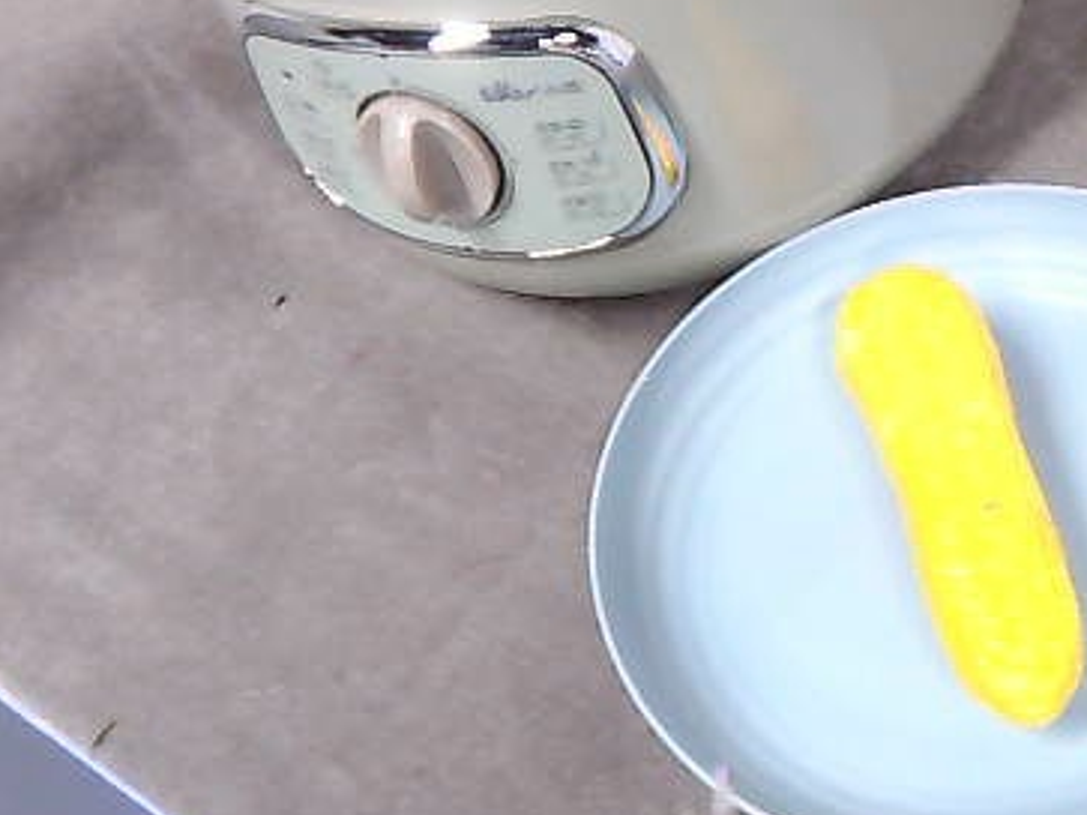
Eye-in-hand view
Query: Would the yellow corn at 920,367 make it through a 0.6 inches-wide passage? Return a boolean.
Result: False
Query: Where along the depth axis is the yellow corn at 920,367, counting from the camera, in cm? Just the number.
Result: 34.4
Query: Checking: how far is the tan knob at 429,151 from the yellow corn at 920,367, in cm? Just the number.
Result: 13.8
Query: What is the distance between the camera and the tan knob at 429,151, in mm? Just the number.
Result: 348
